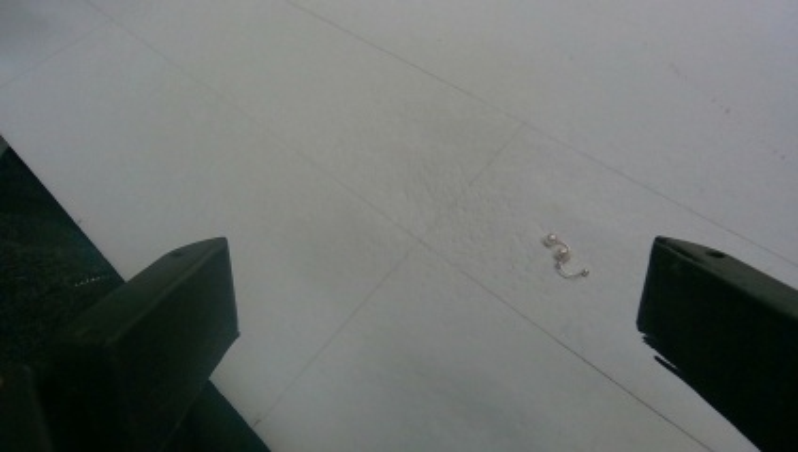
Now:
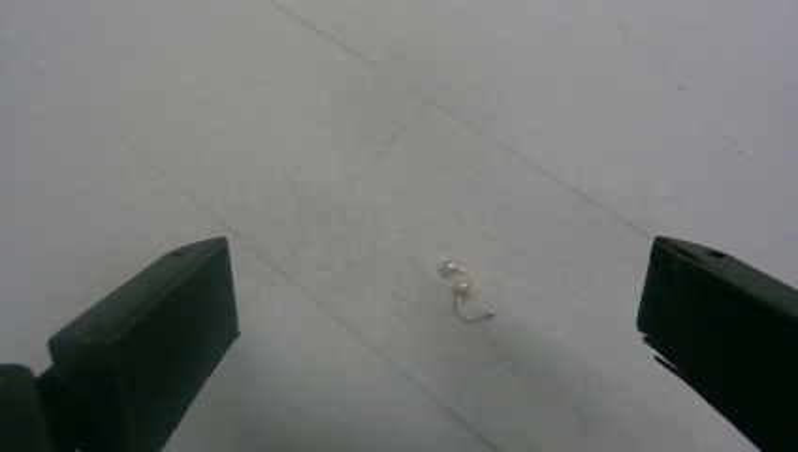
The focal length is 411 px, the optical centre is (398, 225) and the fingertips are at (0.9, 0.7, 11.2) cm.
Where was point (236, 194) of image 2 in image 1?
[385, 190]
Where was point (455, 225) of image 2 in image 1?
[552, 211]
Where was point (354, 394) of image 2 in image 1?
[484, 328]
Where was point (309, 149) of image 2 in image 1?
[437, 159]
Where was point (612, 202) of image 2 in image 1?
[676, 195]
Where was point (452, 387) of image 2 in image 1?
[559, 324]
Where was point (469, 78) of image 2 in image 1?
[554, 107]
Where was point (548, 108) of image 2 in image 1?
[618, 128]
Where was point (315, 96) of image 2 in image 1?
[437, 122]
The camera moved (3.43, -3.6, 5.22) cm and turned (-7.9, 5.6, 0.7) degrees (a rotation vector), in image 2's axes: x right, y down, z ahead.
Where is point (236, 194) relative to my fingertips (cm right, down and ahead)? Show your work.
Same point in image 1: (385, 190)
Lens distortion: small
With the camera's turn undone = (385, 190) rotated by (7.9, -5.6, -0.7) degrees = (343, 132)
Shift in x = 343 − 236 = 107 px
Pixels from centre = 343 − 398 = -55 px
Depth = (focal length × move right − pixels from centre × move ahead) ÷ shift = (411 × 3.43 − (-55) × 5.22) ÷ 107 = (1409.73 − (-287.1)) ÷ 107 = 1696.83 ÷ 107 = 15.9 cm
Right of the camera = (x − centre x) × depth ÷ focal length = (236 − 398) × 15.9 ÷ 411 = -6.3 cm
Down from the camera = (y − centre y) × depth ÷ focal length = (194 − 225) × 15.9 ÷ 411 = -1.2 cm
From the fingertips = (right, down, depth) − fingertips = (-6.3, -1.2, 15.9) − (0.9, 0.7, 11.2) = (-7.2, -1.9, 4.7) cm
Between the fingers? no
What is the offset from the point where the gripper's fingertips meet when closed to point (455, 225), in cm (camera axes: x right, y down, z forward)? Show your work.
Same point in image 1: (552, 211)
Lens distortion: small
With the camera's turn undone = (552, 211) rotated by (7.9, -5.6, -0.7) degrees = (509, 153)
Shift in y = 153 − 225 = -72 px
Pixels from centre = 153 − 225 = -72 px
Depth = (focal length × move down − pixels from centre × move ahead) ÷ shift = (411 × (-3.6) − (-72) × 5.22) ÷ (-72) = (-1479.6 − (-375.84)) ÷ (-72) = -1103.76 ÷ (-72) = 15.3 cm
Right of the camera = (x − centre x) × depth ÷ focal length = (455 − 398) × 15.3 ÷ 411 = 2.1 cm
Down from the camera = (y − centre y) × depth ÷ focal length = (225 − 225) × 15.3 ÷ 411 = 0.0 cm
From the fingertips = (right, down, depth) − fingertips = (2.1, 0.0, 15.3) − (0.9, 0.7, 11.2) = (1.2, -0.7, 4.1) cm
Between the fingers? no
